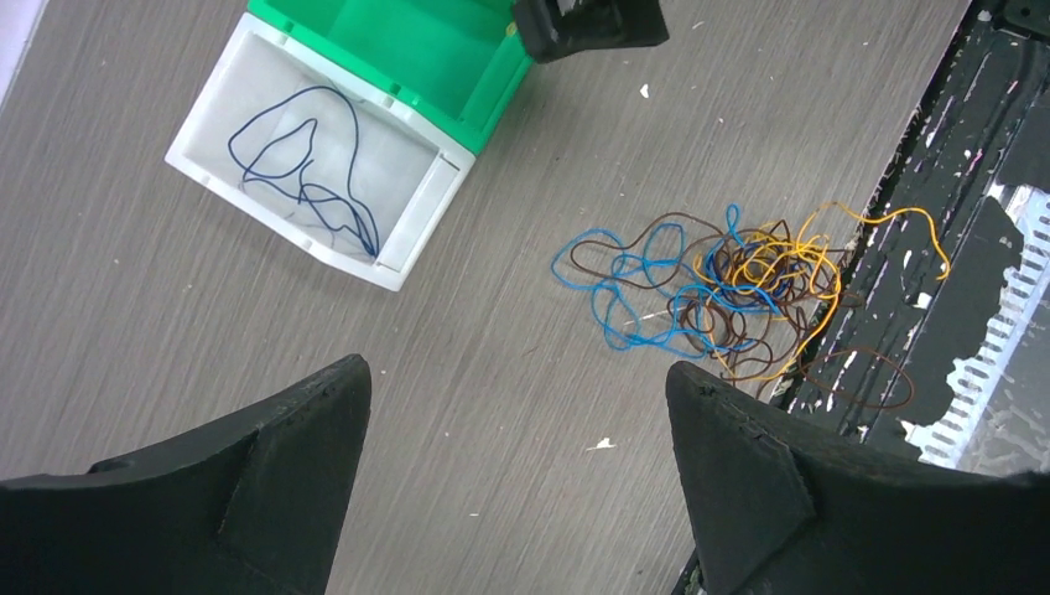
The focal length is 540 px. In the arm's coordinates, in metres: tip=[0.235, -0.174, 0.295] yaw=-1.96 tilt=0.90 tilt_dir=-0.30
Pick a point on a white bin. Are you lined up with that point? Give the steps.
White bin: at (420, 205)
Where the gripper would land if lowered vertically: (562, 331)
Offset right in the image ≈ -0.102 m
Offset up in the image ≈ 0.094 m
Image right, in the arm's axes = (cos(yaw), sin(yaw)) = (cos(-1.96), sin(-1.96)) = (-0.379, -0.925)
Image up, in the arm's axes = (-sin(yaw), cos(yaw)) = (0.925, -0.379)
Move = offset right * image right + offset up * image up = -0.102 * (-0.379, -0.925) + 0.094 * (0.925, -0.379) = (0.126, 0.059) m
Goal = tip + move = (0.235, -0.174) + (0.126, 0.059) = (0.361, -0.115) m
Length of the move = sqrt(0.126^2 + 0.059^2) = 0.139 m
Lined up (within 0.02 m)? 0.139 >= 0.02, so no
